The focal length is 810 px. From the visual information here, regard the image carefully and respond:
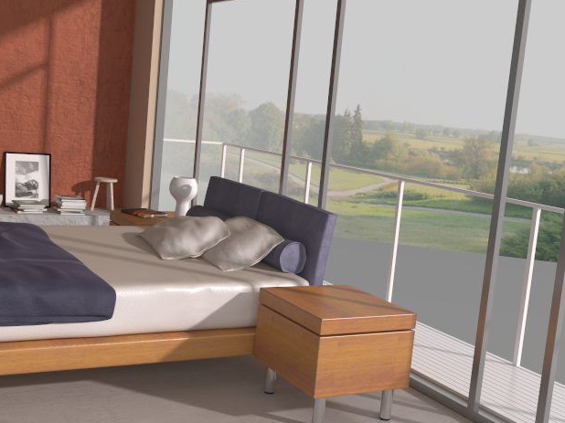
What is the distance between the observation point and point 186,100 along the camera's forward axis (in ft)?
83.9

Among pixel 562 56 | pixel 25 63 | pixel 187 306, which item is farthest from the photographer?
pixel 562 56

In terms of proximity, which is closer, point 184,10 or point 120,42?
point 120,42

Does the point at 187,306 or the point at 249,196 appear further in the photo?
the point at 249,196

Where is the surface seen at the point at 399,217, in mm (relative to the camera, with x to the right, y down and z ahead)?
(867, 48, 6024)

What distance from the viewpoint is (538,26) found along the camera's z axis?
23.4 meters

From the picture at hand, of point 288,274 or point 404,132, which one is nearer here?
point 288,274

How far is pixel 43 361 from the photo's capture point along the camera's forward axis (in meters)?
3.82

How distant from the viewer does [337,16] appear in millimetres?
5424

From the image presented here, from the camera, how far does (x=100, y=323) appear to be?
3.99m

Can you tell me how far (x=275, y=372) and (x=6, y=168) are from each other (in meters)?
5.01

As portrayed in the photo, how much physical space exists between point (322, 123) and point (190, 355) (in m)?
21.0

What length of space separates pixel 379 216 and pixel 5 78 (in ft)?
58.5

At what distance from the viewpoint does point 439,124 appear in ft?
79.5

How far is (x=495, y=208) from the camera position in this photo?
13.3ft

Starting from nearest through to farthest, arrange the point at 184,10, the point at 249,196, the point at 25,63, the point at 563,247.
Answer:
the point at 563,247
the point at 249,196
the point at 25,63
the point at 184,10

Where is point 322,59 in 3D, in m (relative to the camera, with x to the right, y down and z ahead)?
(1.21, -4.61, 24.65)

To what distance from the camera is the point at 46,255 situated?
4484mm

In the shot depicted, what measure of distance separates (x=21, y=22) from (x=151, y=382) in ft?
16.4

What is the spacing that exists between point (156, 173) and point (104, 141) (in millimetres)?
758

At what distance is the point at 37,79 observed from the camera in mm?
8200

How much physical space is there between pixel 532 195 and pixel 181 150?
35.7 feet

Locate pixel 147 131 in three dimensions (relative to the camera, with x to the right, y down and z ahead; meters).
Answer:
(-1.37, -0.81, 8.23)
